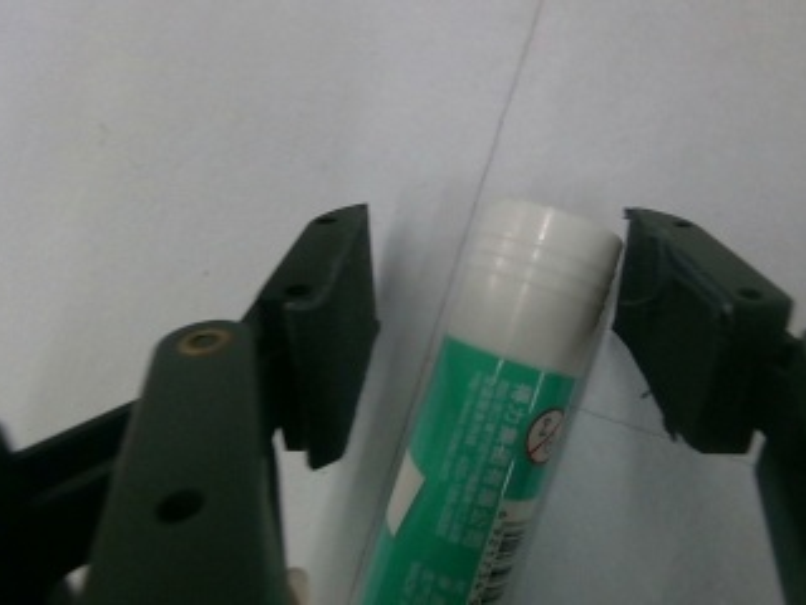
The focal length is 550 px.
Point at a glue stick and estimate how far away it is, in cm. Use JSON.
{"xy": [507, 379], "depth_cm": 8.9}
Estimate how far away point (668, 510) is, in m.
0.111
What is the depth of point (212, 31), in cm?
12.0
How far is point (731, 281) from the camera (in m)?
0.074
